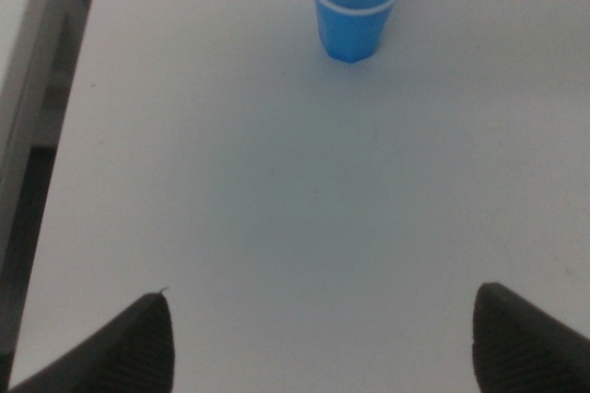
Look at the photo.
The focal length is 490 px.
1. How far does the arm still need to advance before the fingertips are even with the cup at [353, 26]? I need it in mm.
Estimated 268 mm.
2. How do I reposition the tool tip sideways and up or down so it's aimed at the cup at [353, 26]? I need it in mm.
29 mm right and 53 mm up should do it.
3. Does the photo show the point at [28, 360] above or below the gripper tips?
The point at [28, 360] appears below the gripper tips in the photo.
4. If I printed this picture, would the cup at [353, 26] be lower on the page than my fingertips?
No.
